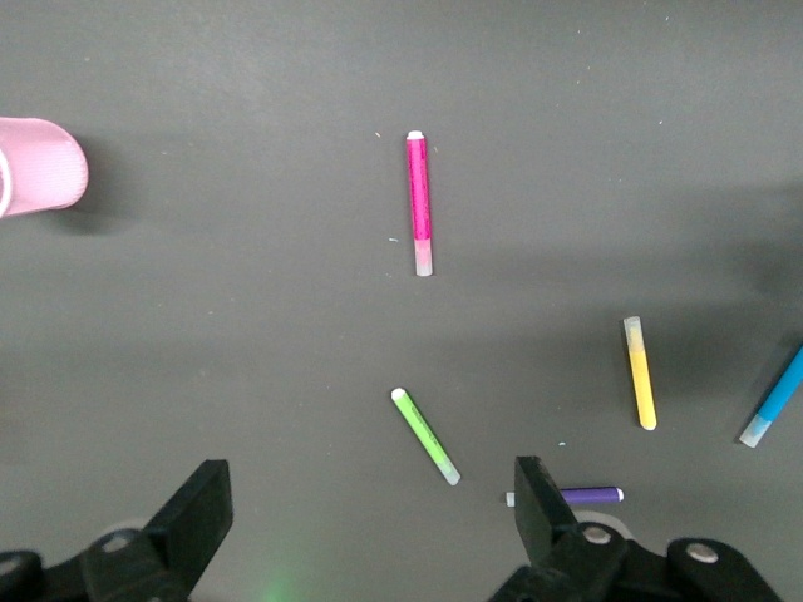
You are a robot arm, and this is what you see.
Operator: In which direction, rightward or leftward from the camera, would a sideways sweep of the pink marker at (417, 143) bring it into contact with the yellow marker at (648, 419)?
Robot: rightward
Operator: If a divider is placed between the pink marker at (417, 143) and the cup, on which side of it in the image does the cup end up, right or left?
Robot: left
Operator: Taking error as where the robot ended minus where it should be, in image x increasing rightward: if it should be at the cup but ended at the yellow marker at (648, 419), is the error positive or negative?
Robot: positive
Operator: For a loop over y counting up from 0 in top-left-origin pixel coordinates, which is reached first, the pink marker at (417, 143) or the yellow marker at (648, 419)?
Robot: the pink marker
